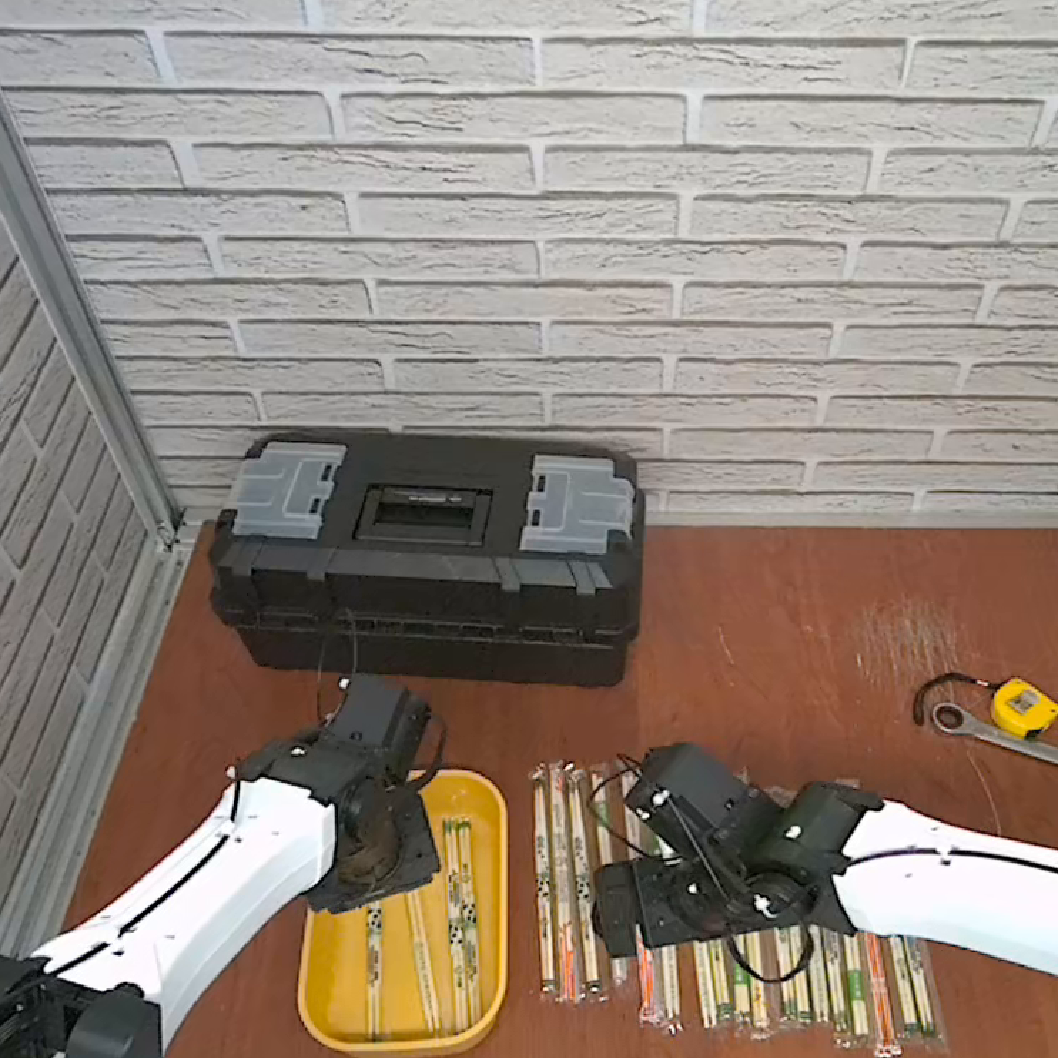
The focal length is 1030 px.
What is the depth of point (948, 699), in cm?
107.6
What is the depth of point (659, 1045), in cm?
85.5
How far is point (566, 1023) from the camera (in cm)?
86.7
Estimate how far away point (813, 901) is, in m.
0.606
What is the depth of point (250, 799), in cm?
59.6
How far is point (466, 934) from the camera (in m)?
0.906
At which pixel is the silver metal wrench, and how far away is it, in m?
(956, 720), 1.053 m
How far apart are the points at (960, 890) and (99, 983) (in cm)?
41.6
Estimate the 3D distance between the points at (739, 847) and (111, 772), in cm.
68.5
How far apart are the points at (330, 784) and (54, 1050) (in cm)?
19.7
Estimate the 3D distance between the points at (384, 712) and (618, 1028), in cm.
35.7
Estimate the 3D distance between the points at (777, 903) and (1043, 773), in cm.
53.0
